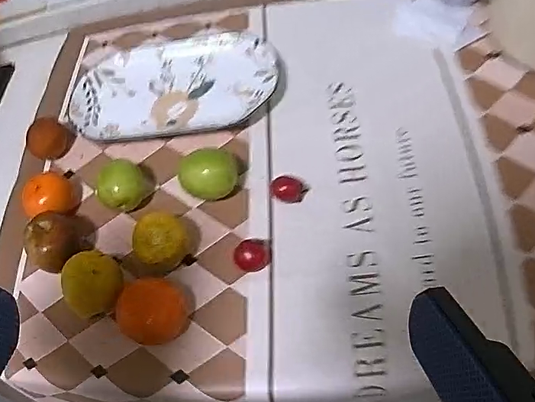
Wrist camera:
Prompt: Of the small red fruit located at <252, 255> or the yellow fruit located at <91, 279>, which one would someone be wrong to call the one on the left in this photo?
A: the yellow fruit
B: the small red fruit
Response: B

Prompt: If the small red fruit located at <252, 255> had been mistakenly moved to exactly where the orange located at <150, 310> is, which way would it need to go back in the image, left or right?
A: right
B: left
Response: A

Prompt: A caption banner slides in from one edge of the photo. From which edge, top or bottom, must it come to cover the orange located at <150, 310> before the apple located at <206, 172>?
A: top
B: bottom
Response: B

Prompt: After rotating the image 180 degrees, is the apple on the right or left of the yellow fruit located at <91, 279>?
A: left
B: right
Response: A

